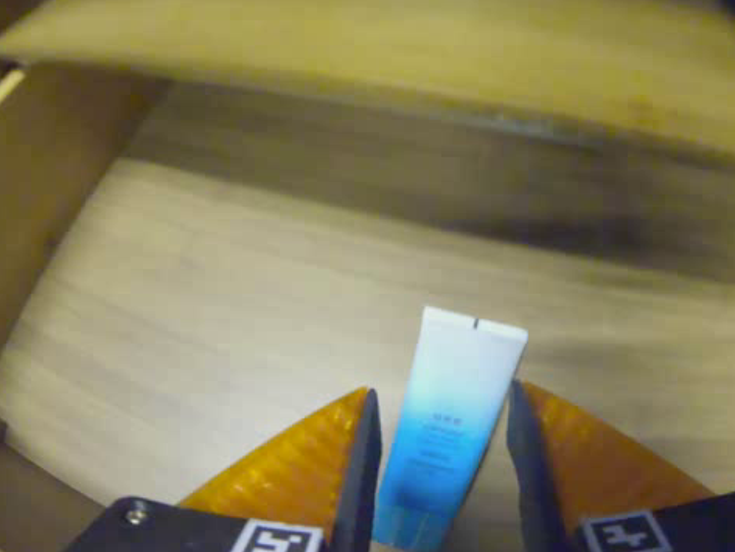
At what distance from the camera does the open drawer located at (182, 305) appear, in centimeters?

~24.8 cm

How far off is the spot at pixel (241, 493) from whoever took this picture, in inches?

~3.9 in

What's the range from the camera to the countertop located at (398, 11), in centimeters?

~17.2 cm

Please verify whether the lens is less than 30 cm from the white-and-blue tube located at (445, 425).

yes

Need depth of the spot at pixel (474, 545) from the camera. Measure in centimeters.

~18.3 cm

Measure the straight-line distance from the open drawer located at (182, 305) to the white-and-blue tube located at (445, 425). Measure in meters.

~0.150 m

